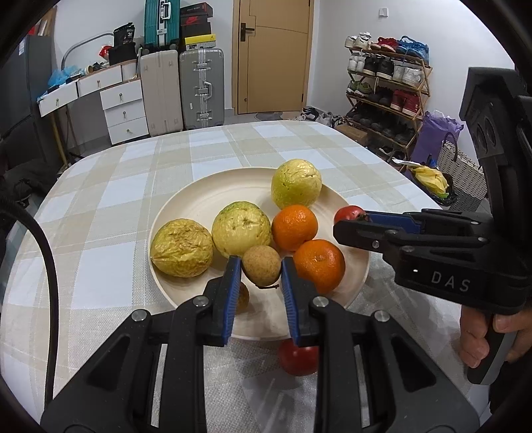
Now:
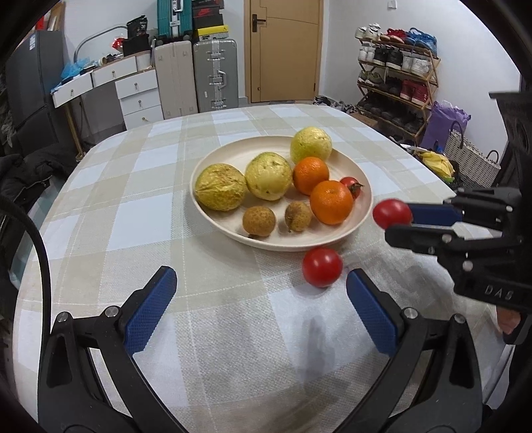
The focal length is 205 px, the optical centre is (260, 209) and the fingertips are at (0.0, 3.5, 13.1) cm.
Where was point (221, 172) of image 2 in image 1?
[179, 235]
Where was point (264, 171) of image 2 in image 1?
[233, 233]
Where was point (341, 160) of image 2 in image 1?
[332, 198]
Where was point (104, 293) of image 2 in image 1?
[72, 357]
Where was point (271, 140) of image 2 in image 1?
[250, 173]
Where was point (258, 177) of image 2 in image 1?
[226, 240]
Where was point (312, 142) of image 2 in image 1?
[298, 182]
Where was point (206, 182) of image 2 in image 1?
[161, 248]
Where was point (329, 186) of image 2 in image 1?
[316, 249]
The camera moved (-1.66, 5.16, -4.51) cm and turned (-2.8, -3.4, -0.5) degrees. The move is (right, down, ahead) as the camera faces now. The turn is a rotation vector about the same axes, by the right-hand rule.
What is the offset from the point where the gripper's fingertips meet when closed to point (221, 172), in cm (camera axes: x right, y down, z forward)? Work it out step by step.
Match in image 1: (179, 235)
Lens distortion: small
With the camera's turn undone = (179, 235) rotated by (2.8, 3.4, 0.5) degrees = (193, 224)
Parallax in y = 224 - 172 = 52 px
Pixels from centre = 224 - 209 = 15 px
Depth = (focal length * move down - pixels from centre * move ahead) / parallax = (205 * 5.16 - 15 * (-4.51)) / 52 = (1057.8 - (-67.65)) / 52 = 1125.45 / 52 = 21.6 cm
Right of the camera = (x - centre x) * depth / focal length = (221 - 260) * 21.6 / 205 = -4.1 cm
Down from the camera = (y - centre y) * depth / focal length = (172 - 209) * 21.6 / 205 = -3.9 cm
Offset = (right, down, depth) - fingertips = (-4.1, -3.9, 21.6) - (0.0, 3.5, 13.1) = (-4.1, -7.4, 8.5) cm
Between the fingers? no
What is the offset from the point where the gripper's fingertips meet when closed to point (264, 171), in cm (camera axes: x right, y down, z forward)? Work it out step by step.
Match in image 1: (233, 233)
Lens distortion: small
With the camera's turn undone = (233, 233) rotated by (2.8, 3.4, 0.5) degrees = (245, 223)
Parallax in y = 223 - 171 = 52 px
Pixels from centre = 223 - 209 = 14 px
Depth = (focal length * move down - pixels from centre * move ahead) / parallax = (205 * 5.16 - 14 * (-4.51)) / 52 = (1057.8 - (-63.14)) / 52 = 1120.94 / 52 = 21.6 cm
Right of the camera = (x - centre x) * depth / focal length = (264 - 260) * 21.6 / 205 = 0.4 cm
Down from the camera = (y - centre y) * depth / focal length = (171 - 209) * 21.6 / 205 = -4.0 cm
Offset = (right, down, depth) - fingertips = (0.4, -4.0, 21.6) - (0.0, 3.5, 13.1) = (0.4, -7.5, 8.5) cm
Between the fingers? no
